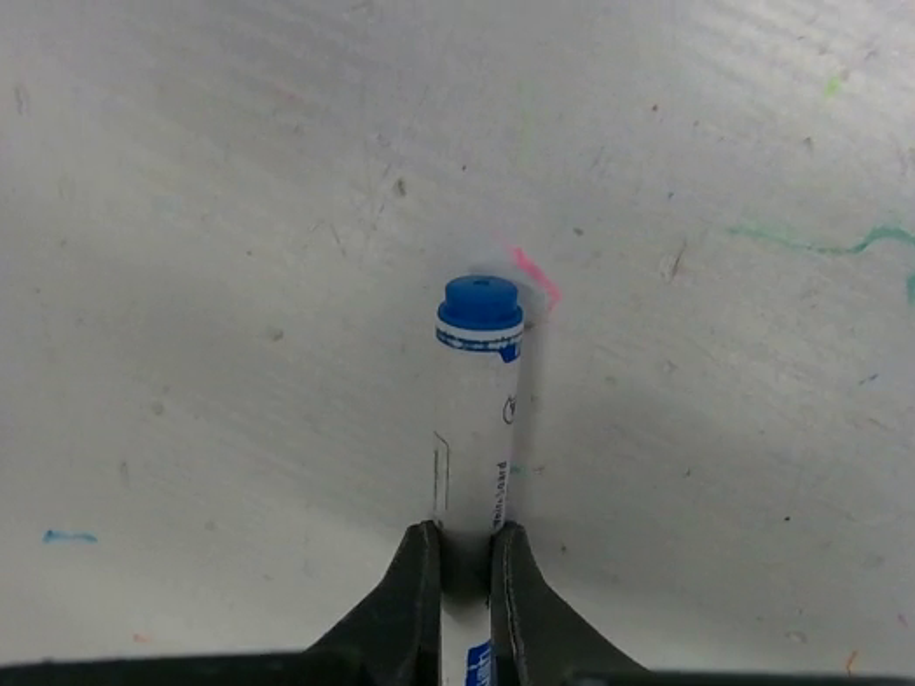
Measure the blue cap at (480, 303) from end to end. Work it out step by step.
Real size: about 1.3 cm
Opposite edges: (442, 303), (517, 303)
Apparent size = 517 - 442 = 75 px
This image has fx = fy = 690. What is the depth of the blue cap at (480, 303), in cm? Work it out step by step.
Distance from the camera = focal length * real size / apparent size = 690 * 1.3 / 75 = 12.0 cm
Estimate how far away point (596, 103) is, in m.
0.110
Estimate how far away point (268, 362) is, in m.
0.142
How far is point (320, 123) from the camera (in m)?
0.118
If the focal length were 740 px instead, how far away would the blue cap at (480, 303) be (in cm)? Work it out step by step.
Distance from the camera = focal length * real size / apparent size = 740 * 1.3 / 75 = 12.8 cm
